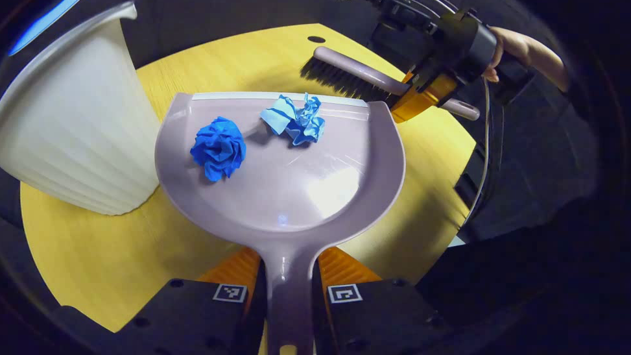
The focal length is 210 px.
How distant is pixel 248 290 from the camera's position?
0.245 feet

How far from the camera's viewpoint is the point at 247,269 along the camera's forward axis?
3.83 inches

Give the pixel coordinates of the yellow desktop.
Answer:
[87, 261]

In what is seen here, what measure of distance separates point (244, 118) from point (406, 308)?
175mm

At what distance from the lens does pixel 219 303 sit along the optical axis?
0.060 m

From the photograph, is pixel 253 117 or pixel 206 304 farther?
pixel 253 117

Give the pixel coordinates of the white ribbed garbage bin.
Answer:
(67,124)

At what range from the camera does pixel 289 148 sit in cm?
16.0

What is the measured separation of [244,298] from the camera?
0.219 ft

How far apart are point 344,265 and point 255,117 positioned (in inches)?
5.45

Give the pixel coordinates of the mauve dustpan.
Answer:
[288, 189]

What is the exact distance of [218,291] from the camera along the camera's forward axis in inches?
2.68

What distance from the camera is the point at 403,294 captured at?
0.227 ft

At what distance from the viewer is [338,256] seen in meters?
0.116

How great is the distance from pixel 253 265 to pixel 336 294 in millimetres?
52

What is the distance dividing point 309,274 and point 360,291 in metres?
0.037

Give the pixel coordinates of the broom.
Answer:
[356, 79]

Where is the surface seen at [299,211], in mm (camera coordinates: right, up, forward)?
(-11, -29, 150)

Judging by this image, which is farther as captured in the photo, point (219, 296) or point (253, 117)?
point (253, 117)

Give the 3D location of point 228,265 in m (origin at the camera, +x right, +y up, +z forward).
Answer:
(-0.046, -0.057, 0.099)
